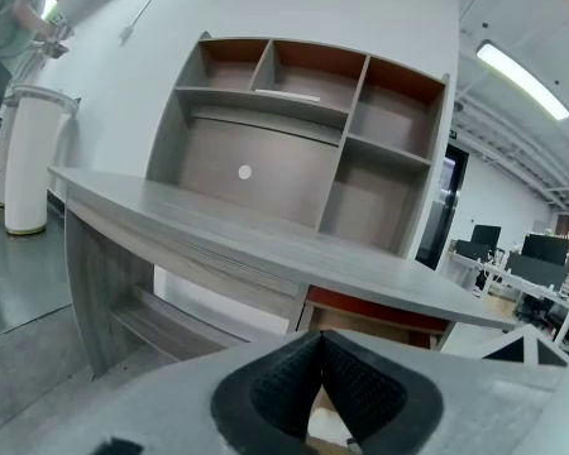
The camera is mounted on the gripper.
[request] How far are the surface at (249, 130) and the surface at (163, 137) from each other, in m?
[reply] 0.31 meters.
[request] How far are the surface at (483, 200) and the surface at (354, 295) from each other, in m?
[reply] 4.40 meters.
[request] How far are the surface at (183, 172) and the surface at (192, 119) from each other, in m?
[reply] 0.21 meters.
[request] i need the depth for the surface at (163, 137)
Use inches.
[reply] 24 inches.
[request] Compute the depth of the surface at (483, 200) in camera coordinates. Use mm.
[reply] 2463 millimeters.
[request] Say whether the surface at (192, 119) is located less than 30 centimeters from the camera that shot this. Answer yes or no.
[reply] No.
